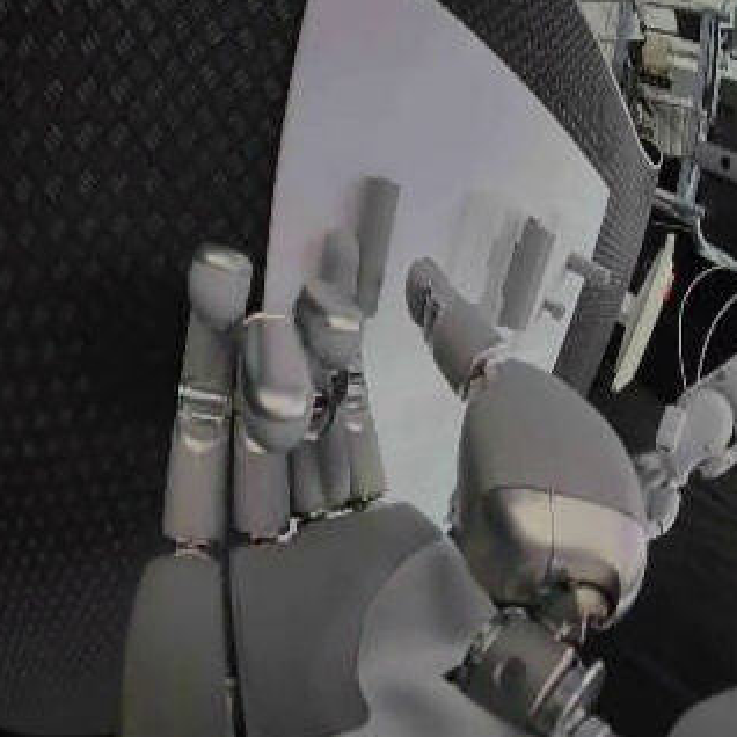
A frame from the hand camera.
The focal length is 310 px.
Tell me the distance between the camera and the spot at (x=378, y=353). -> 18.1 centimeters.
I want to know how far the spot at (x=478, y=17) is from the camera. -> 11.8 centimeters.
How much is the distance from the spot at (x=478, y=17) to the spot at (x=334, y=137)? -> 10.7 centimeters.
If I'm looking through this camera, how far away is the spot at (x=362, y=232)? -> 12.9 centimeters.
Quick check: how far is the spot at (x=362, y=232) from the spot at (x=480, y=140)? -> 9.4 centimeters.
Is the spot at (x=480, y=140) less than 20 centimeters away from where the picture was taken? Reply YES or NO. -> YES.
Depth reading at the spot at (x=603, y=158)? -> 26.0 centimeters.
